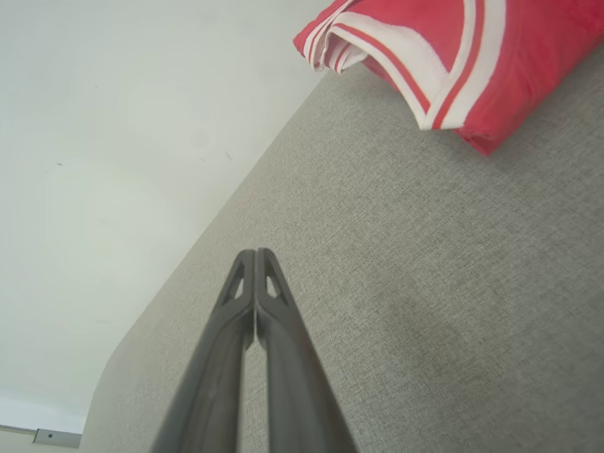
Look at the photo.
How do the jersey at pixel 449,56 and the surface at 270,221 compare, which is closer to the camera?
The jersey at pixel 449,56.
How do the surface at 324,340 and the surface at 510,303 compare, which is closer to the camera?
The surface at 510,303.
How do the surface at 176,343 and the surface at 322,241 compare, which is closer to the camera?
The surface at 322,241.
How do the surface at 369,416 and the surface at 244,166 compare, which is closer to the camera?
The surface at 369,416.
